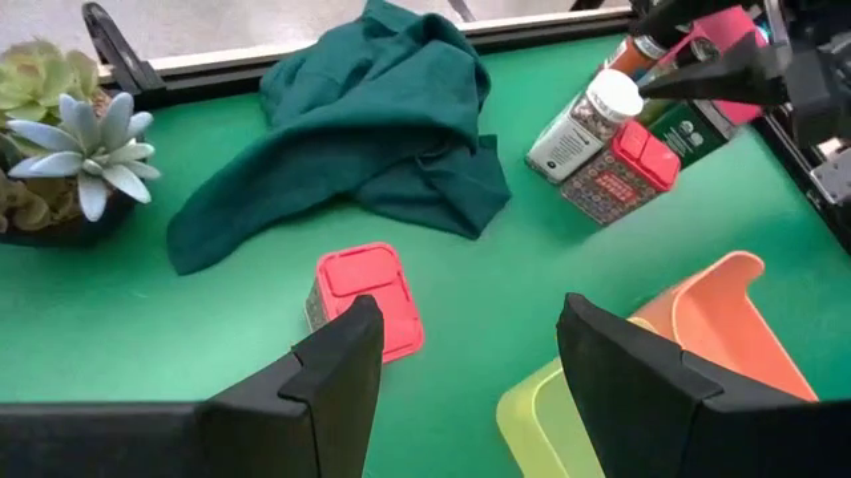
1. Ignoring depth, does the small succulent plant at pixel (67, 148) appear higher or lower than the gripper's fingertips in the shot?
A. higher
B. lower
A
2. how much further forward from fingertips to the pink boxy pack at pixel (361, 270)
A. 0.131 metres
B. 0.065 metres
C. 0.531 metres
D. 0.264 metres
A
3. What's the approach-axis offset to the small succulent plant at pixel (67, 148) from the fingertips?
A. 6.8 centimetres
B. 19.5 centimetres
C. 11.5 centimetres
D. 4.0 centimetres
C
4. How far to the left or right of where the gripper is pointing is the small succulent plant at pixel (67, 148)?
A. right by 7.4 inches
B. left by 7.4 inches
B
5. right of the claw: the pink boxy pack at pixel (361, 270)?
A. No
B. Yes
A
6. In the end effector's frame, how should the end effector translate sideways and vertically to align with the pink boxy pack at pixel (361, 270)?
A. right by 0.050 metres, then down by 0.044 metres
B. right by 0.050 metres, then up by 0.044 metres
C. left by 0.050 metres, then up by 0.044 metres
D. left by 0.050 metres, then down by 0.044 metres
D
